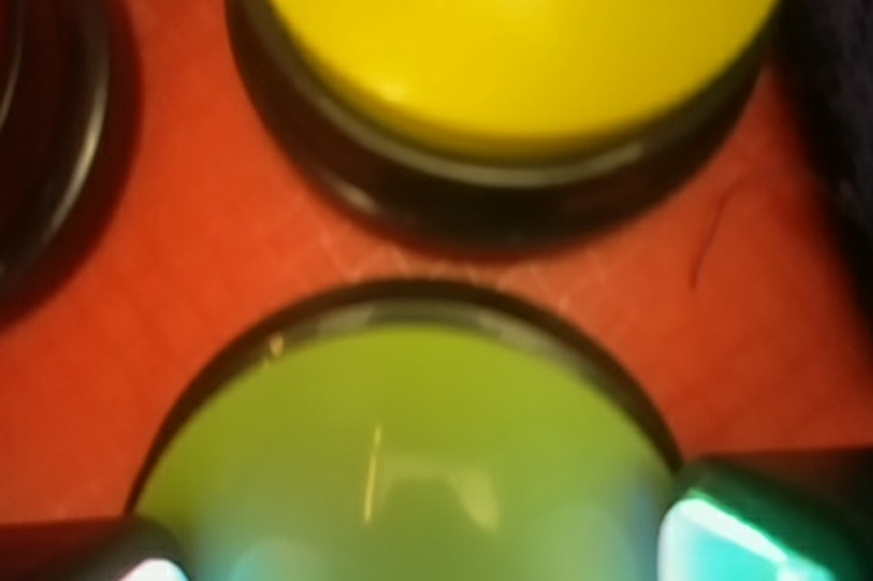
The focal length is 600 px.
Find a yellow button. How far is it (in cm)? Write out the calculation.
Location: (489, 26)
Opposite edges: (285, 27), (763, 27)
Apparent size = 763 - 285 = 478 px
True size ≈ 5.7 cm
Depth = focal length · true size / apparent size = 600 · 5.7 / 478 = 7.2 cm
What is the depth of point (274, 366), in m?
0.069
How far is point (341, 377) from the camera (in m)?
0.069
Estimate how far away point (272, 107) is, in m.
0.088
